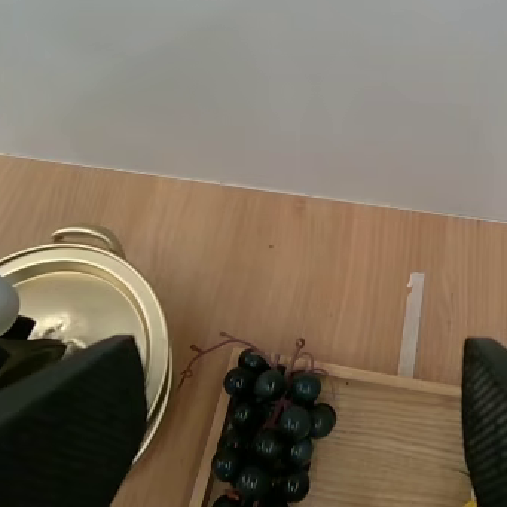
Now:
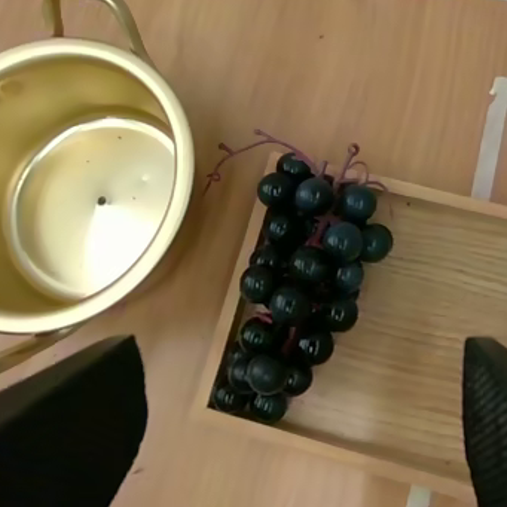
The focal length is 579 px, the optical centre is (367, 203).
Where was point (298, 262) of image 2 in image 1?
[258, 443]
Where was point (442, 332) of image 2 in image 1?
[381, 494]
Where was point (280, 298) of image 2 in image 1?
[245, 476]
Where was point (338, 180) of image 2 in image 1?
[289, 369]
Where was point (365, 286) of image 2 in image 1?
[314, 458]
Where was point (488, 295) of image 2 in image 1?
[417, 457]
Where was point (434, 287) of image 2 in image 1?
[373, 454]
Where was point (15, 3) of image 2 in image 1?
[13, 228]
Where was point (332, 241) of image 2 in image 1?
[286, 423]
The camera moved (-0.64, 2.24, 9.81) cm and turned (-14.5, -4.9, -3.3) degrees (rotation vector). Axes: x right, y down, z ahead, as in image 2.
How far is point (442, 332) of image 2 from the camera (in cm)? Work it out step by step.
In image 1: (381, 494)
Lens distortion: small
Without the rotation = (381, 494) rotated by (14.5, 4.9, 3.3) degrees = (416, 330)
Shift in x = 416 - 442 = -26 px
Pixels from centre = 416 - 367 = 49 px
Depth = (focal length * move right - pixels from centre * move ahead) / shift = (579 * (-0.64) - 49 * 9.81) / (-26) = (-370.56 - 480.69) / (-26) = -851.25 / (-26) = 32.7 cm
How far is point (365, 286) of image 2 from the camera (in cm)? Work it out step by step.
In image 1: (314, 458)
Lens distortion: small
Without the rotation = (314, 458) rotated by (14.5, 4.9, 3.3) degrees = (356, 295)
Shift in x = 356 - 365 = -9 px, too small to triangulate
Depth ≈ 34.5 cm
